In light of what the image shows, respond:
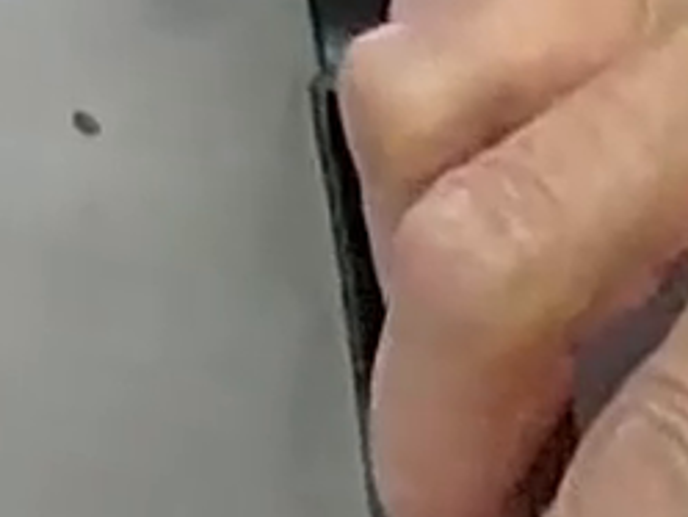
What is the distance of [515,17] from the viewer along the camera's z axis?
0.727 feet

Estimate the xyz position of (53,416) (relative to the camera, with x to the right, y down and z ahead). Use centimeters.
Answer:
(-3.6, 2.0, 27.3)

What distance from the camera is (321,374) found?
0.262 meters

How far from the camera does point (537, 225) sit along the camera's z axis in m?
0.200

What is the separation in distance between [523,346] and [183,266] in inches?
3.27

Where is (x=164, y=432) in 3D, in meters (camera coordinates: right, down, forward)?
(-0.022, 0.021, 0.267)

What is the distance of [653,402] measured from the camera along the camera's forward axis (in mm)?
203

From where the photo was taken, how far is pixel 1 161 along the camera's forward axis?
0.968ft

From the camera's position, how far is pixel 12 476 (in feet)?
0.890

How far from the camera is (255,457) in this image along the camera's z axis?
261 millimetres

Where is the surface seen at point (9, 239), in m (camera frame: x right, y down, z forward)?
(-0.043, -0.003, 0.288)

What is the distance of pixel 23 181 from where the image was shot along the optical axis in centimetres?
29.2

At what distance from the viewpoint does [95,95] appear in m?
0.299

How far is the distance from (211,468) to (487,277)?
0.072 m
